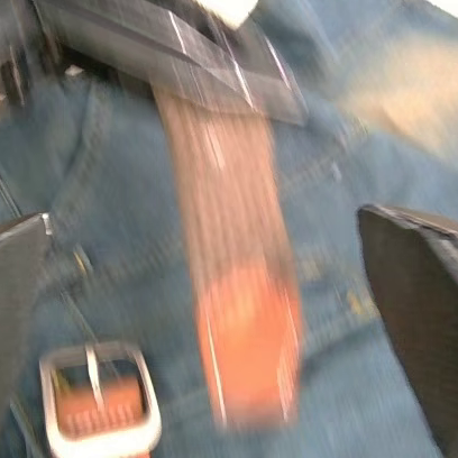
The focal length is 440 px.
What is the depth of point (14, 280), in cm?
8.1
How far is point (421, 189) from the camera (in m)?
0.284
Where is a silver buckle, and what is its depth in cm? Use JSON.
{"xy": [136, 440], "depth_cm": 16.5}
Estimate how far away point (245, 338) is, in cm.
11.7
